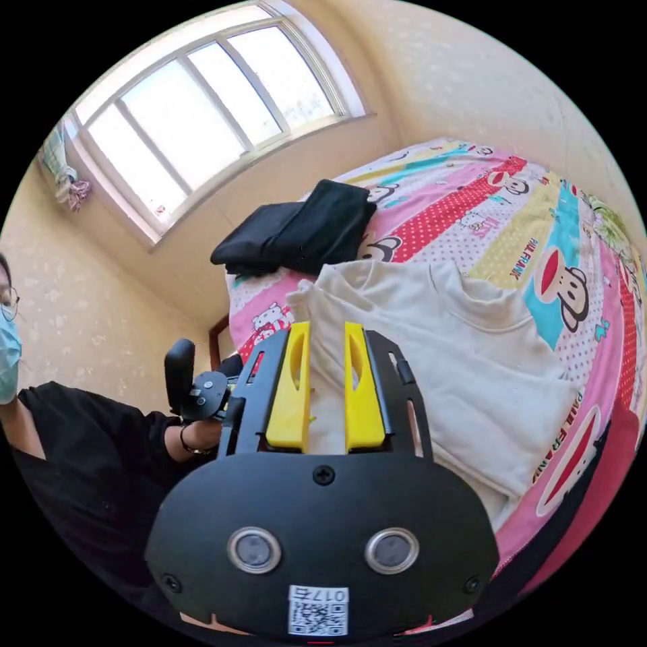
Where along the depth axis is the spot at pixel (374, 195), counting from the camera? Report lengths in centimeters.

approximately 57.5 cm

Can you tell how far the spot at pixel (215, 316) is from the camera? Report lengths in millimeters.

approximately 1480 mm

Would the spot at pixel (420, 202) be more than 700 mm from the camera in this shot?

no

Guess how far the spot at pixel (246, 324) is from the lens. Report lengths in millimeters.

approximately 470 mm

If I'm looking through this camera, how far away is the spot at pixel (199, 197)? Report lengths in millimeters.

approximately 916 mm

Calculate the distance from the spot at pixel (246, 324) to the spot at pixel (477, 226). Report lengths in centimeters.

approximately 65.8 cm

